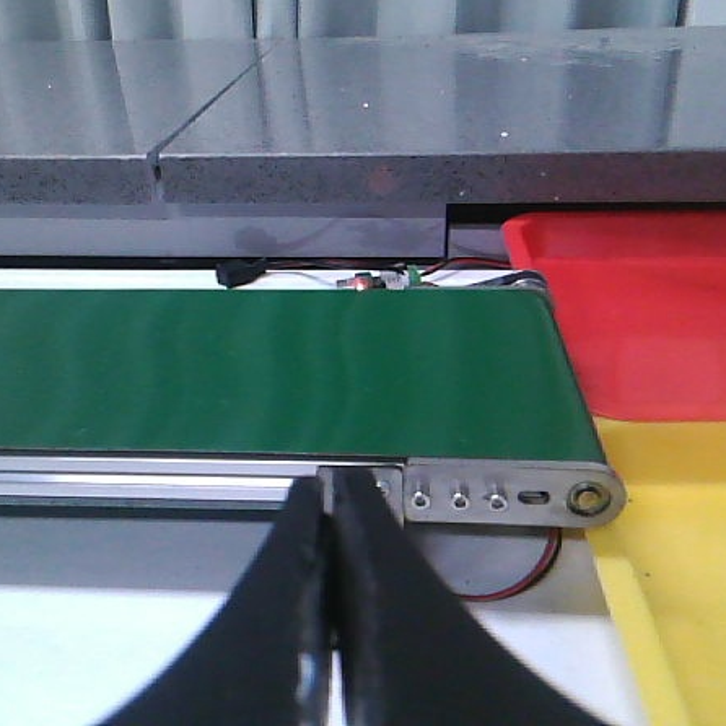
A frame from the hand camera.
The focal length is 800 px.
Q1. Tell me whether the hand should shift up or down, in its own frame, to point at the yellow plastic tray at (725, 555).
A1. Move down.

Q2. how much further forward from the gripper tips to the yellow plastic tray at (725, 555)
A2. 192 mm forward.

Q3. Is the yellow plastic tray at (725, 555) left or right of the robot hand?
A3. The yellow plastic tray at (725, 555)? right.

